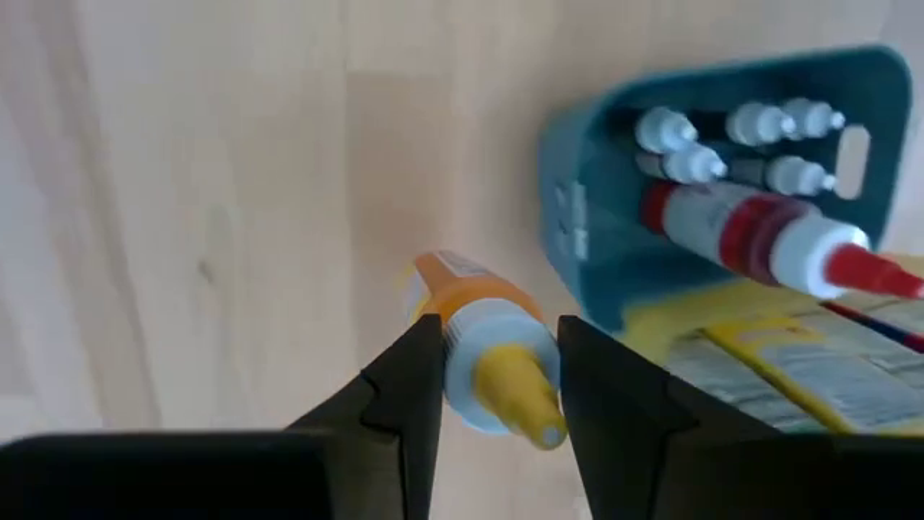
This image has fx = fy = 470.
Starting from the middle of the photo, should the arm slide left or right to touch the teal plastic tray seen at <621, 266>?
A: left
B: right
B

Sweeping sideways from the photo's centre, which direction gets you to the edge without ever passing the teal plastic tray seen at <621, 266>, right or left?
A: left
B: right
A

